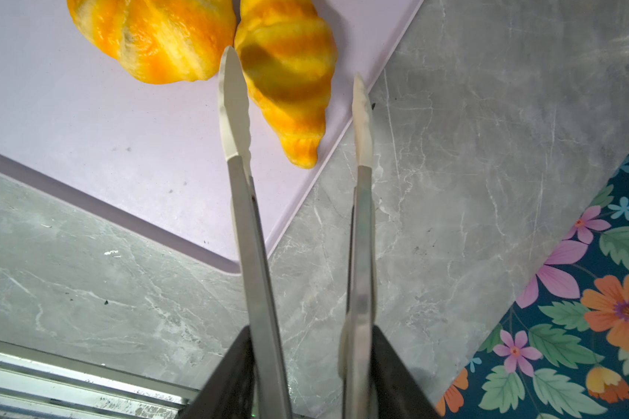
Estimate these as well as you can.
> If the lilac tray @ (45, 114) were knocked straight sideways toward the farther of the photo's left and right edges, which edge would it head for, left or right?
Right
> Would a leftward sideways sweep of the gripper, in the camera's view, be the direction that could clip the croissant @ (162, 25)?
Yes
